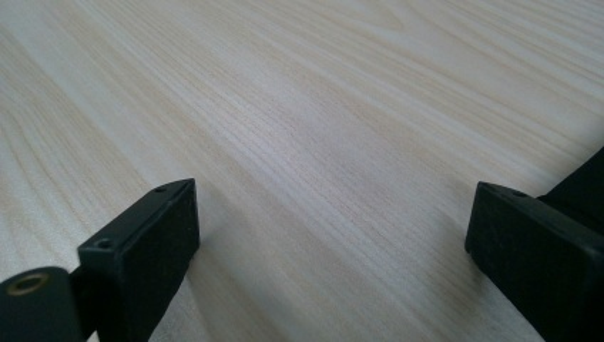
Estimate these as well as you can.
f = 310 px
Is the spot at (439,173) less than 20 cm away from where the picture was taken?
Yep.
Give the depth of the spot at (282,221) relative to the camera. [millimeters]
Around 104 mm.
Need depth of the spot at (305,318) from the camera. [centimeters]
Around 9 cm.
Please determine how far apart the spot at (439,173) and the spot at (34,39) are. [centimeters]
Around 19 cm.
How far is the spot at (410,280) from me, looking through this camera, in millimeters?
Around 96 mm.
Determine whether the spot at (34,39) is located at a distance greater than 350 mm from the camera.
Nope.
